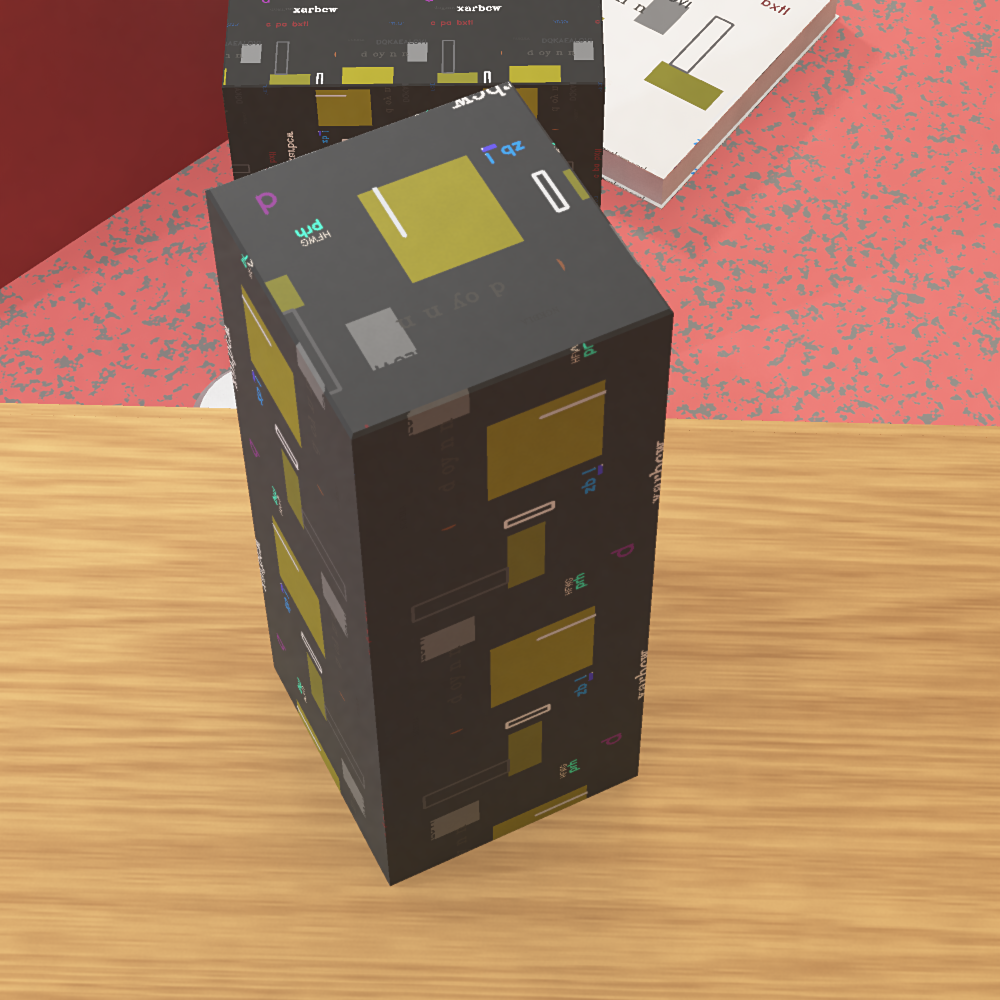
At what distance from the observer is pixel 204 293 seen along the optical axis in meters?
1.278

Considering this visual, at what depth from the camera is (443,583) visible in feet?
1.758

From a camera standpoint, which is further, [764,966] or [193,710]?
[193,710]

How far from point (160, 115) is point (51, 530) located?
2.061ft

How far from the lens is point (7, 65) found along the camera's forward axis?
1.184m

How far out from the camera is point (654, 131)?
131.1 centimetres

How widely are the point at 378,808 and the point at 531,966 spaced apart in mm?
56

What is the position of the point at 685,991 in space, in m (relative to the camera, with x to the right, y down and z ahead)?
(0.045, 0.119, 0.614)

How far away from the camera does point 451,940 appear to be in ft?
2.042

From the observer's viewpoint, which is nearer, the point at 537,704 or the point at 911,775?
the point at 537,704

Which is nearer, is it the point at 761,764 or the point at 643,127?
the point at 761,764

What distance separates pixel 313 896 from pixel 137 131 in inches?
28.55

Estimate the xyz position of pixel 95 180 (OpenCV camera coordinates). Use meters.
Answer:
(-0.204, -0.161, 1.282)

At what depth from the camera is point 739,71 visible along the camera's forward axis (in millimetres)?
1336

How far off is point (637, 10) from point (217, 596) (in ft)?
2.476

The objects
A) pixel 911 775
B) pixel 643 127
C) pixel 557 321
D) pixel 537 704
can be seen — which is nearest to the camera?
pixel 557 321

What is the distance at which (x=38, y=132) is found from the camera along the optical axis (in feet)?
4.031

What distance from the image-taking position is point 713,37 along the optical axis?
4.432ft

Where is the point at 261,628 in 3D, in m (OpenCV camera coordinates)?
(-0.064, 0.034, 0.676)

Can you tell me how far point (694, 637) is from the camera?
0.674 metres

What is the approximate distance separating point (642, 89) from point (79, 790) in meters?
0.762

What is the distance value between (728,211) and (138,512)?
26.19 inches

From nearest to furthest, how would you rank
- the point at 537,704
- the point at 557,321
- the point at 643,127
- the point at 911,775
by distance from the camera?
the point at 557,321
the point at 537,704
the point at 911,775
the point at 643,127
